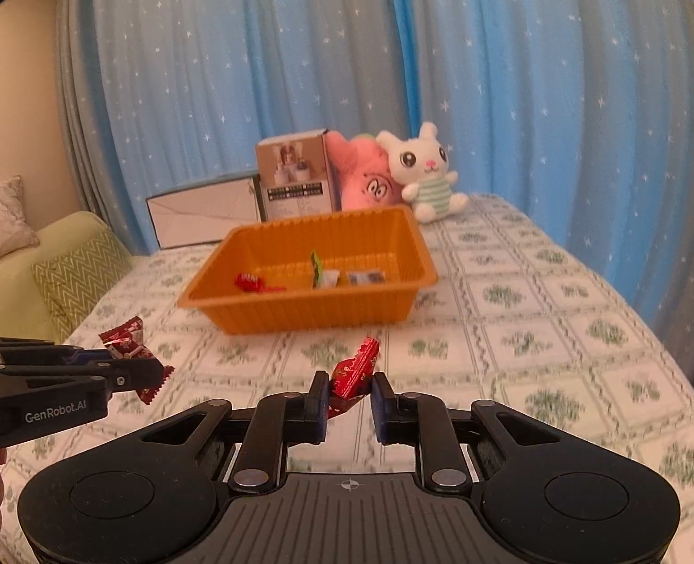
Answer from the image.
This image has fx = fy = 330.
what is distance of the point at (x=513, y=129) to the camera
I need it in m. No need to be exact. Roughly 0.70 meters.
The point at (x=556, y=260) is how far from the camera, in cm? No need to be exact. 42 centimeters.
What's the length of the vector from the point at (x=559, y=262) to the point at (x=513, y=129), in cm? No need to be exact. They're about 46 centimeters apart.
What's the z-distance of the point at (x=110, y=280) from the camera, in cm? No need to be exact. Looks like 107 centimeters.
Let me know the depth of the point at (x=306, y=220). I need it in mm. Maybe 482 millimeters.
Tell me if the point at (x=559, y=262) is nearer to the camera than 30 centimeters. No.
